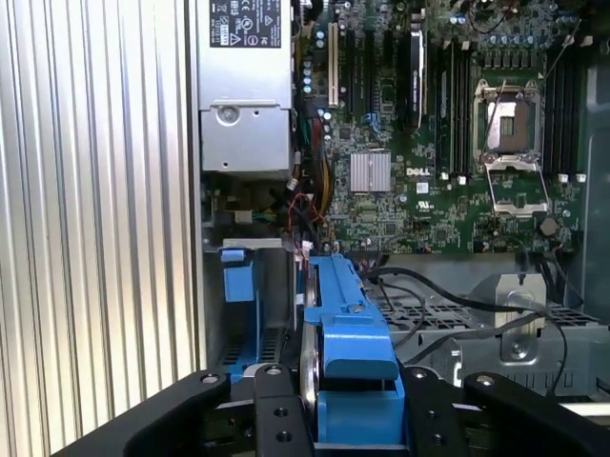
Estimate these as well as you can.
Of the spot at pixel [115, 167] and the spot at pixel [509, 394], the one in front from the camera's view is the spot at pixel [509, 394].
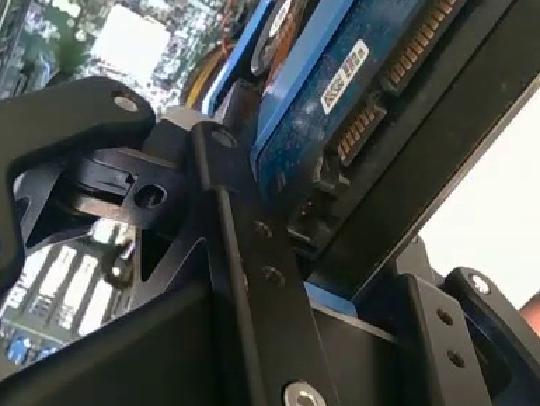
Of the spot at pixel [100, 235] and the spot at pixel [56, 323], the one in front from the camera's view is the spot at pixel [56, 323].
